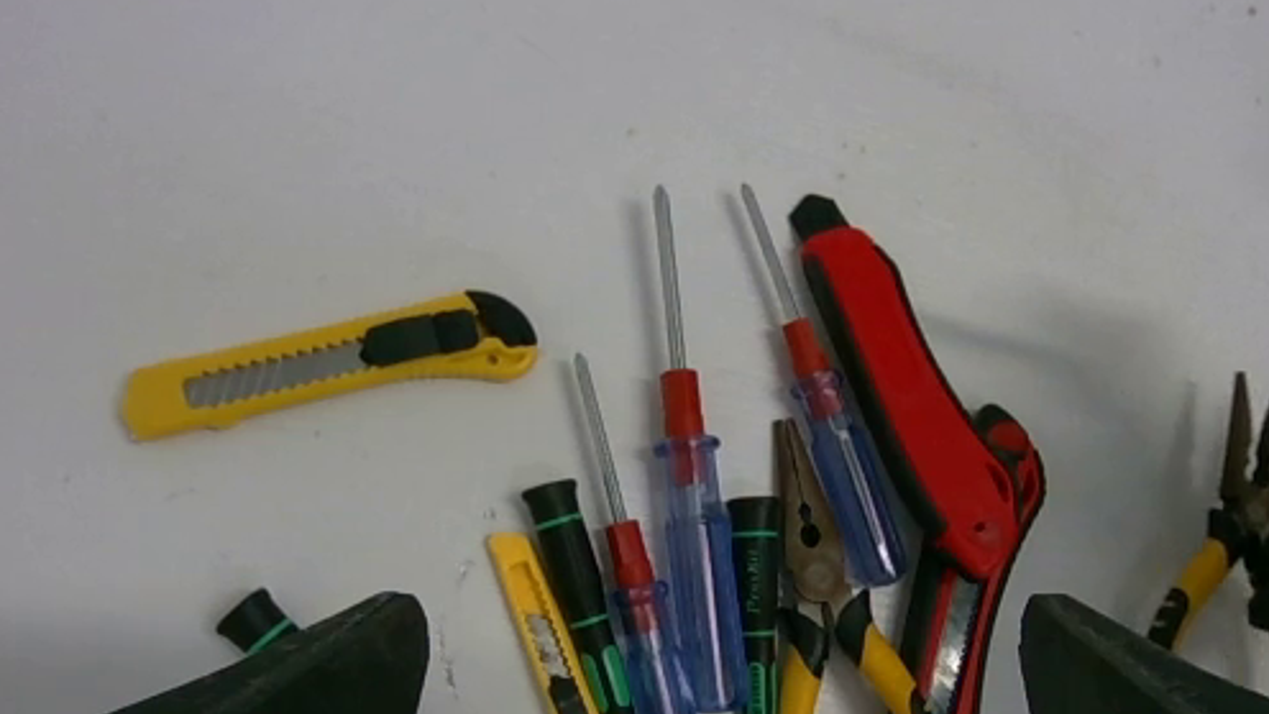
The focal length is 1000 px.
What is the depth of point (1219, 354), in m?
0.44
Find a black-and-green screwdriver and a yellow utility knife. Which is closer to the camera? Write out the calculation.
Black-and-green screwdriver: at (254, 625), depth ~ 29.4 cm
Yellow utility knife: at (477, 336), depth ~ 32.7 cm
Depths: 29.4 < 32.7
Answer: black-and-green screwdriver
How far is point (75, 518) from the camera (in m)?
0.29
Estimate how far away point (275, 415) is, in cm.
31.6
